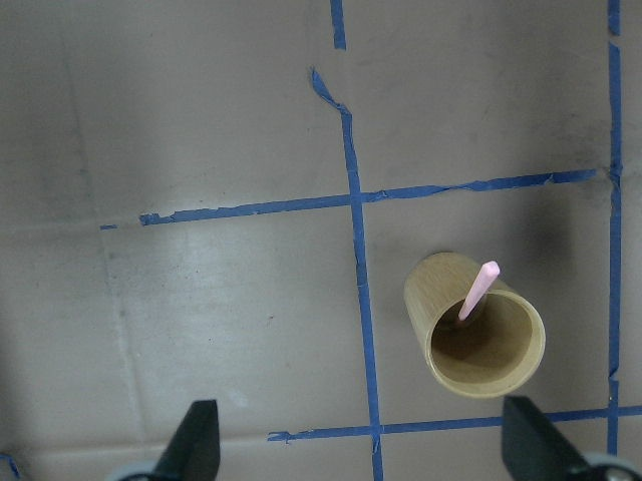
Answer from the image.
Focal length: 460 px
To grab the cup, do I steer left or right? right
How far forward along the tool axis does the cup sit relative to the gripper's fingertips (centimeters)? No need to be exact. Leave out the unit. 21
